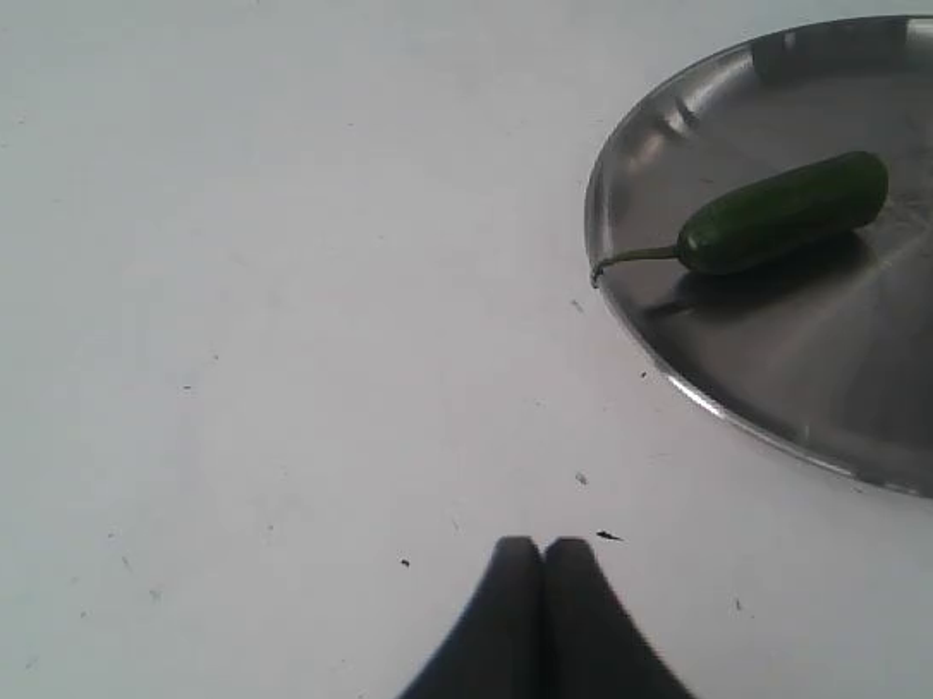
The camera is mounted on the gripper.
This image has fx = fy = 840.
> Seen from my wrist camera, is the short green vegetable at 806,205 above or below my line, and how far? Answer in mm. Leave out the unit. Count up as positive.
23
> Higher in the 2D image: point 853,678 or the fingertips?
the fingertips
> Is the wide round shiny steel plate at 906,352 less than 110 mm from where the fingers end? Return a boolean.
false
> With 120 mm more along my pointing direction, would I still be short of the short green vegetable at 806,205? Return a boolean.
true
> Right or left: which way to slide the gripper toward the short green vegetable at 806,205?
right
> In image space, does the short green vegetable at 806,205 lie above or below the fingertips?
above
